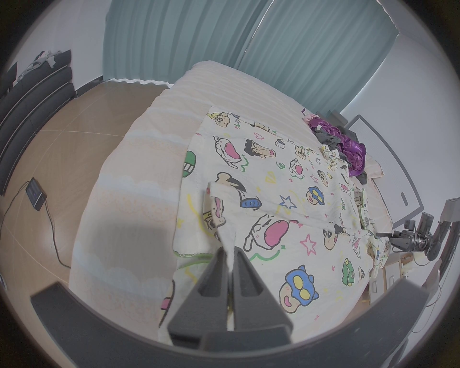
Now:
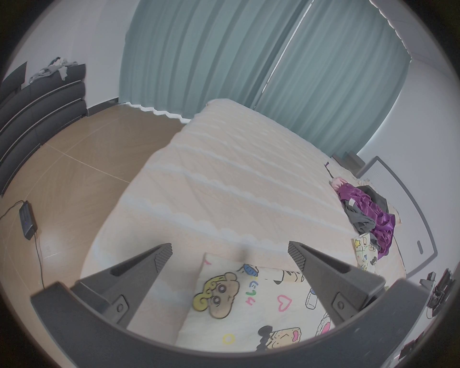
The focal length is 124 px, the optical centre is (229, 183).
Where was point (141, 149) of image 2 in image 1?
[136, 112]
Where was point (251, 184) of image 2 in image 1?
[233, 97]
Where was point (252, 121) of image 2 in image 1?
[234, 75]
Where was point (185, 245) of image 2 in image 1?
[199, 105]
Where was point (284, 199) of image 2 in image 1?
[256, 107]
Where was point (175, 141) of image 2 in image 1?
[180, 80]
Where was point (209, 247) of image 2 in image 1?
[211, 108]
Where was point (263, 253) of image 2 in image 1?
[242, 117]
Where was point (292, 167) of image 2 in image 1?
[265, 100]
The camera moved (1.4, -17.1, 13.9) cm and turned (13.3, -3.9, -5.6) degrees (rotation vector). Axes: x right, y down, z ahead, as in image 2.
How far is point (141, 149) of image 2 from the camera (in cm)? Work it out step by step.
Match in image 1: (136, 112)
Lens distortion: too large to triangulate
Estimated depth ≈ 74.8 cm
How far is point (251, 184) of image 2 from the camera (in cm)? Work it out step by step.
Match in image 1: (233, 97)
Lens distortion: too large to triangulate
Estimated depth ≈ 23.1 cm
